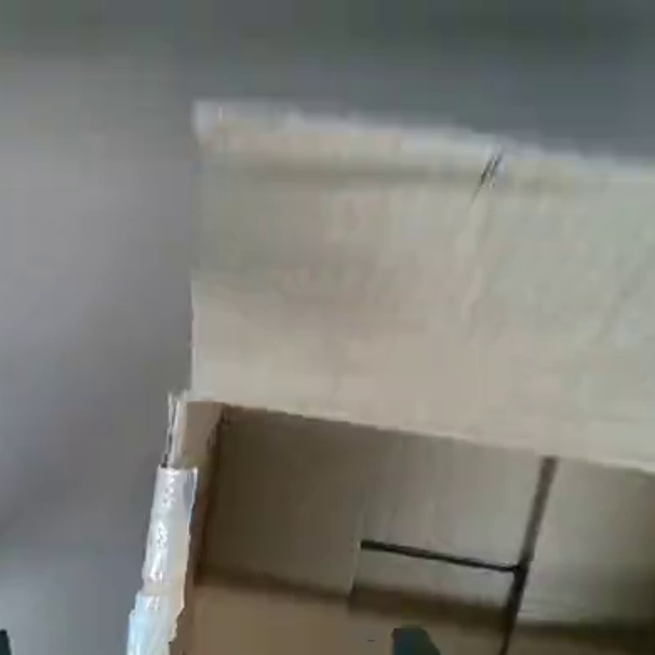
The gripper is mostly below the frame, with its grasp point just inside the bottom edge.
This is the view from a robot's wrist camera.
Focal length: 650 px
Relative to the gripper, the box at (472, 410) is on the right.
The axial distance from the jaws to the box is 6.6 cm.
In the camera picture, the vertical way to aim at the box is up.
